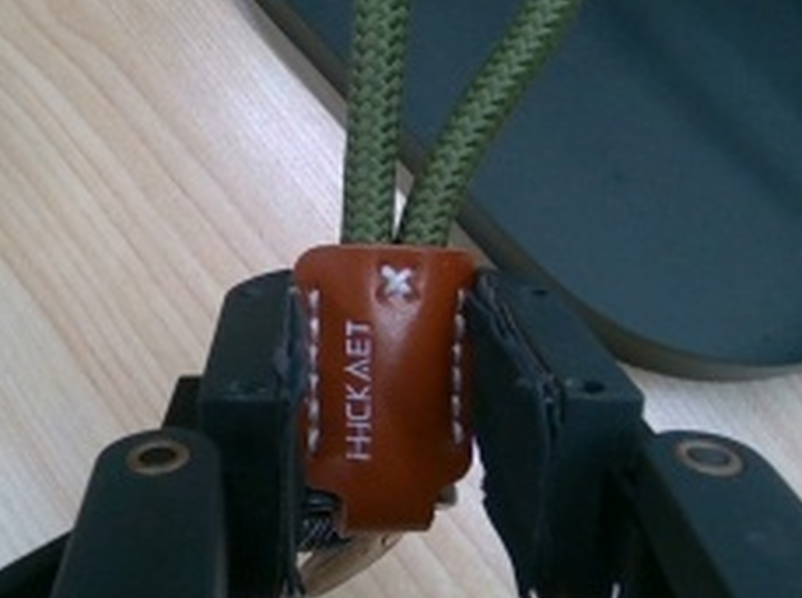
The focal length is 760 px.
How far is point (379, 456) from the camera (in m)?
0.096
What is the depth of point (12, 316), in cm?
26.1
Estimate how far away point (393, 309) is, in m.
0.096
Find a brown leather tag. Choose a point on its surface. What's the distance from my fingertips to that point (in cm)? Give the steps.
Where the fingertips would meet: pixel (381, 334), depth: about 11.2 cm
Brown leather tag: pixel (379, 424), depth: about 9.6 cm
Ahead = object depth - fingertip depth = 9.6 - 11.2 = -1.6 cm
Right of the fingertips: about -0.1 cm
Down from the fingertips: about 1.1 cm
Distance = sqrt(ahead^2 + right^2 + down^2) = sqrt((-1.6)^2 + (-0.1)^2 + 1.1^2) = 1.9 cm
